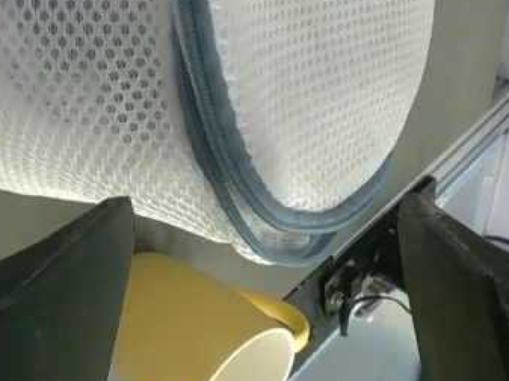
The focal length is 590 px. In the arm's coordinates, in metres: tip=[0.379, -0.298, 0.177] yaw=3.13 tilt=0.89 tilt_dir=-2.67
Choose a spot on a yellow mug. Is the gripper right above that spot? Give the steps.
Yellow mug: at (203, 350)
Going straight down, the gripper lands at: (257, 208)
Error right in the picture ≈ 0.041 m, ignoring height (the point only appears left of the landing spot because of the viewpoint)
Error up in the picture ≈ -0.146 m
Picture right, in the arm's axes = (cos(yaw), sin(yaw)) = (cos(3.13), sin(3.13)) = (-1.000, 0.012)
Picture up, in the arm's axes = (-sin(yaw), cos(yaw)) = (-0.012, -1.000)
Move = error right × picture right + error up × picture up = 0.041 × (-1.000, 0.012) + (-0.146) × (-0.012, -1.000) = (-0.039, 0.146) m
Goal = tip + move = (0.379, -0.298) + (-0.039, 0.146) = (0.340, -0.152) m
Length of the move = √((-0.039)² + 0.146²) = 0.151 m
Lined up (within 0.02 m)? 0.151 ≥ 0.02, so no
